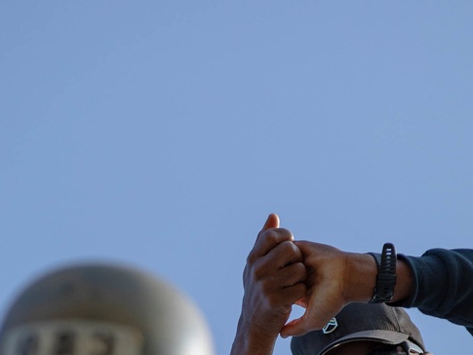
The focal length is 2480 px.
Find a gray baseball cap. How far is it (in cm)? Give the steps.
Pixel: (353, 332)
Endpoints: (292, 354), (409, 316)
Size in pixels = sqrt((409 - 292)**2 + (354 - 316)**2) = 123 px
Real size ~ 18.2 cm
Distance from the camera = focal length * real size / size in pixels = 2480 * 18.2 / 123 = 367.0 cm
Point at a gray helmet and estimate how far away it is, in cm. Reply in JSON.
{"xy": [109, 340], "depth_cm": 212.7}
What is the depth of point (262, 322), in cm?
340.0
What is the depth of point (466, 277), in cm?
344.0
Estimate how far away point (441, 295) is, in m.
3.426
